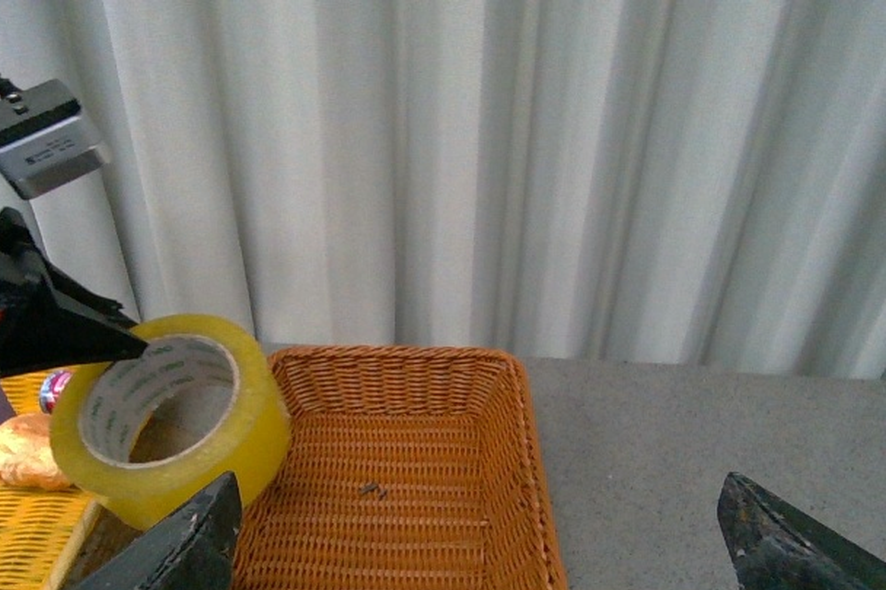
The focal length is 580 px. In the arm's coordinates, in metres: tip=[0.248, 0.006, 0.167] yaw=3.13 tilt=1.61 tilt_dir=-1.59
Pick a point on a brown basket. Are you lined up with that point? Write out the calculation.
Brown basket: pixel (398, 567)
Going straight down, the gripper lands: below the image
Error right in the image ≈ -0.028 m
Error up in the image ≈ 0.216 m
Image right, in the arm's axes = (cos(yaw), sin(yaw)) = (cos(3.13), sin(3.13)) = (-1.000, 0.012)
Image up, in the arm's axes = (-sin(yaw), cos(yaw)) = (-0.012, -1.000)
Move = error right × image right + error up × image up = -0.028 × (-1.000, 0.012) + 0.216 × (-0.012, -1.000) = (0.025, -0.216) m
Goal = tip + move = (0.248, 0.006) + (0.025, -0.216) = (0.273, -0.210) m
Distance to move = √(0.025² + (-0.216)²) = 0.217 m
Lined up (within 0.02 m)? 0.217 ≥ 0.02, so no
